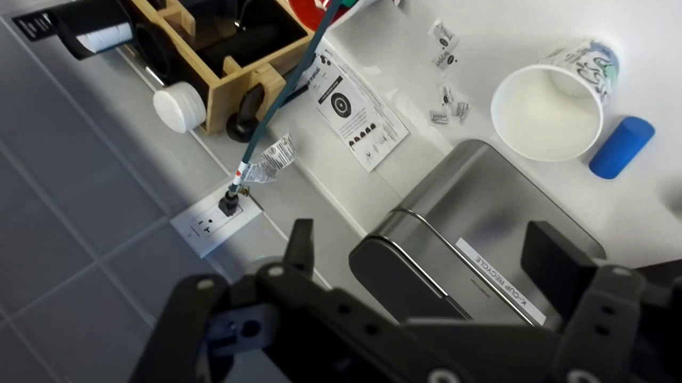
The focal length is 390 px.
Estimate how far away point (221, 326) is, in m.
0.105
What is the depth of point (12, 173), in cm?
50.3
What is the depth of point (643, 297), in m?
0.108
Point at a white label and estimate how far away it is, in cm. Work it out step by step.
Location: (498, 280)
Edges: (457, 241), (543, 322)
Size in the image = sqrt((543 - 457)**2 + (322 - 241)**2) = 118 px
True size ~ 12.0 cm
Distance = focal length * true size / size in the image = 390 * 12.0 / 118 = 39.7 cm
